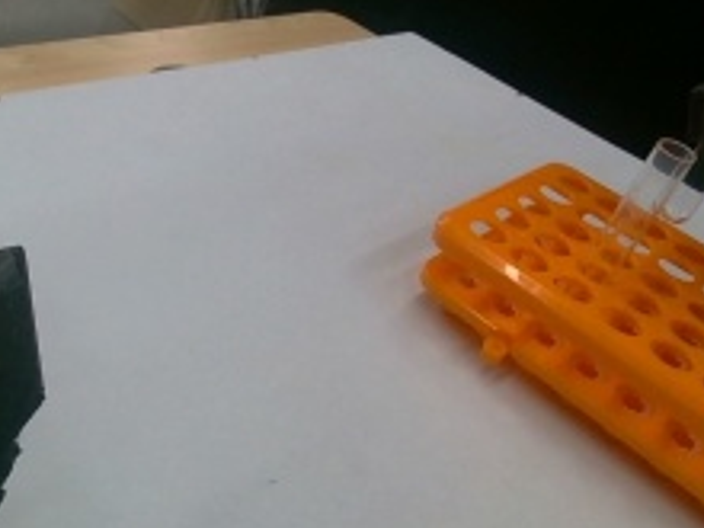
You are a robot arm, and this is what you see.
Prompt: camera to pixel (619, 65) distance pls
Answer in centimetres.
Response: 116.0 cm

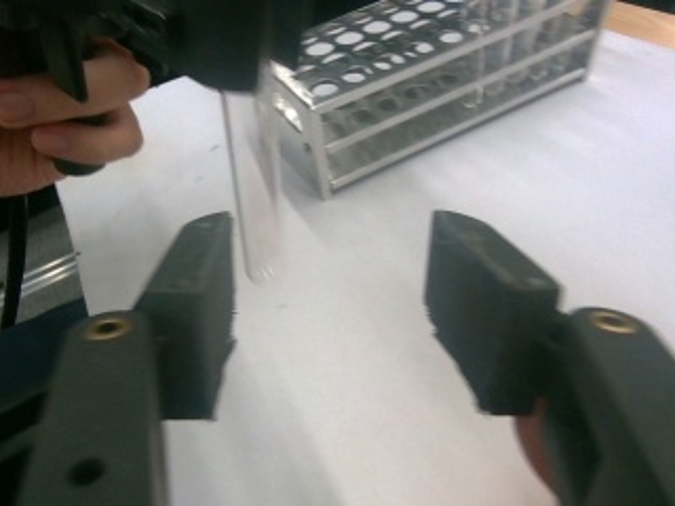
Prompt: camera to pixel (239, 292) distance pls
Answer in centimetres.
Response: 27.3 cm

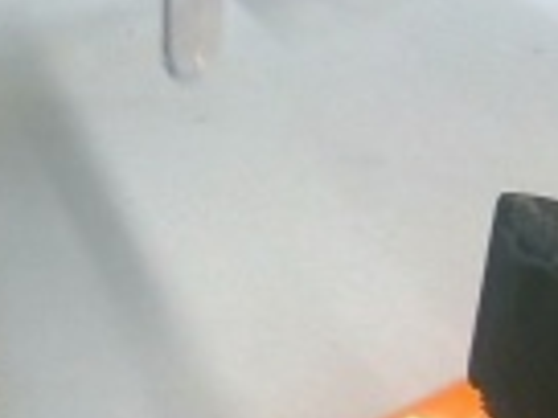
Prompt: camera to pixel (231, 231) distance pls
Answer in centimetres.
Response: 27.8 cm

